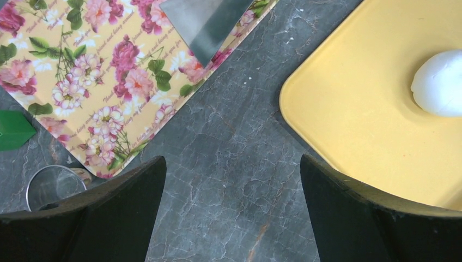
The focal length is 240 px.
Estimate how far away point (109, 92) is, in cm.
26.1
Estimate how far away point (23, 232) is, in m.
0.050
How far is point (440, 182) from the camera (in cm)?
24.7
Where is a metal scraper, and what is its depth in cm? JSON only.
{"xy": [204, 19], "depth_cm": 24.5}
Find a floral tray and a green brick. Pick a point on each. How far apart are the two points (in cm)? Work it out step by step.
Floral tray: pixel (103, 73), depth ≈ 25.9 cm
Green brick: pixel (18, 131), depth ≈ 24.8 cm
Offset in the image plane ≈ 10.6 cm
Depth offset = 25.9 - 24.8 = 1.1 cm
Total distance = √(offset in the image plane² + depth offset²) = √(10.6² + 1.1²) = 10.7 cm
